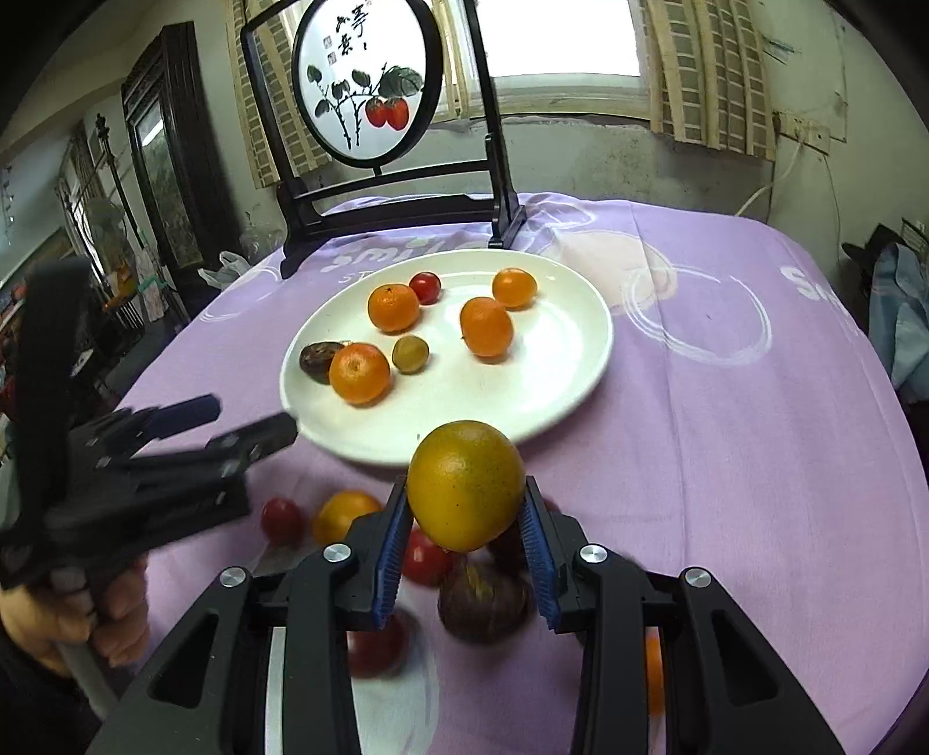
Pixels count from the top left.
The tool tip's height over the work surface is 2.4 inches.
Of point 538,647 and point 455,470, point 455,470 is higher.
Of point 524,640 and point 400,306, point 524,640 is lower.
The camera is 7.1 inches above the work surface.
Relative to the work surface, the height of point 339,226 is 1.1 inches.
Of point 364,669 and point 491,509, point 364,669 is lower.
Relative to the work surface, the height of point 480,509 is 3.4 inches.
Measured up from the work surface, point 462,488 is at 3.7 inches.
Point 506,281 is 0.9 inches above the work surface.
